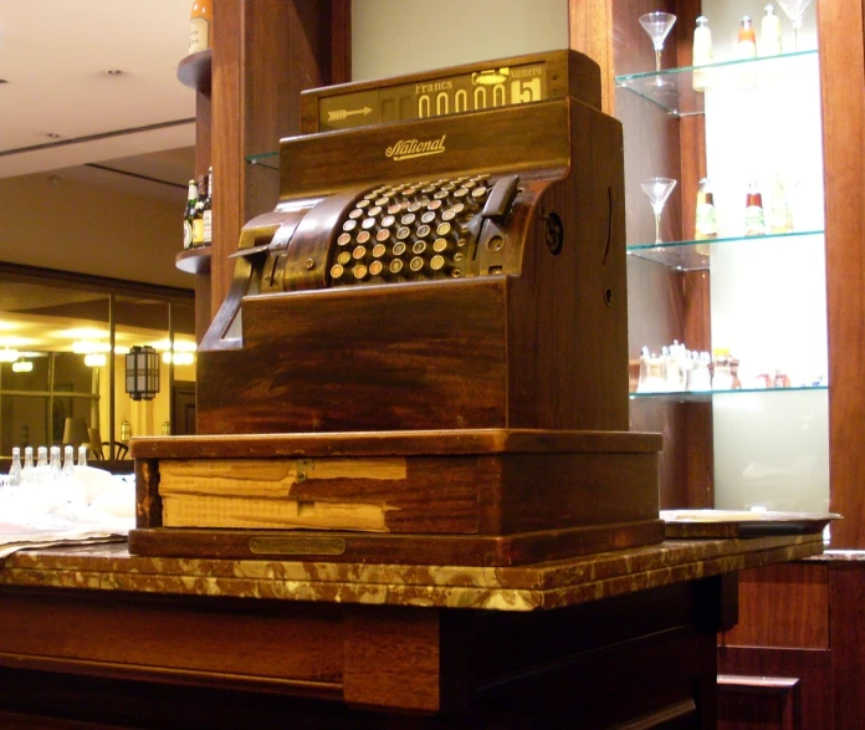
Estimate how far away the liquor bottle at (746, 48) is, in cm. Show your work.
Opposite edges: (747, 15), (747, 89)
Physical span ≈ 15.7 cm
Apparent span = 89 - 15 = 74 px
Focal length ≈ 1240 px
Distance from the camera = focal length * physical span / apparent span = 1240 * 15.7 / 74 = 263.1 cm
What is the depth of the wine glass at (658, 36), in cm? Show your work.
Opposite edges: (672, 13), (656, 86)
Physical span ≈ 15.9 cm
Apparent span = sqrt((672 - 656)^2 + (86 - 13)^2) = 75 px
Distance from the camera = focal length * physical span / apparent span = 1240 * 15.9 / 75 = 262.9 cm
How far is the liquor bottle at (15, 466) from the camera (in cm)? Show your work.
Opposite edges: (17, 446), (14, 485)
Physical span ≈ 7.9 cm
Apparent span = sqrt((17 - 14)^2 + (485 - 446)^2) = 39 px
Distance from the camera = focal length * physical span / apparent span = 1240 * 7.9 / 39 = 251.2 cm
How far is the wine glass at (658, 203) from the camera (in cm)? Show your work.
Opposite edges: (673, 179), (656, 244)
Physical span ≈ 14.5 cm
Apparent span = sqrt((673 - 656)^2 + (244 - 179)^2) = 67 px
Distance from the camera = focal length * physical span / apparent span = 1240 * 14.5 / 67 = 268.4 cm
